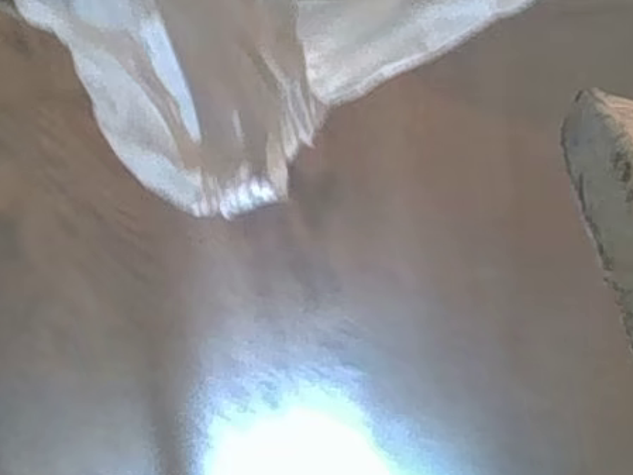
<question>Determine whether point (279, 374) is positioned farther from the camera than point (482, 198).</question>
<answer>yep</answer>
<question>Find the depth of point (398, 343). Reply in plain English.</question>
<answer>Point (398, 343) has a depth from the camera of 30.0 inches.</answer>
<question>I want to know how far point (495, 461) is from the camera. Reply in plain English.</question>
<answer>Measured from the camera, point (495, 461) is 35.8 inches away.</answer>
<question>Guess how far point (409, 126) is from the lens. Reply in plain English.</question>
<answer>The camera's distance to point (409, 126) comes out to 24.0 inches.</answer>
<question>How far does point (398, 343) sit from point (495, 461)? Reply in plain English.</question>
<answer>The estimated distance from point (398, 343) to point (495, 461) is 8.5 inches.</answer>
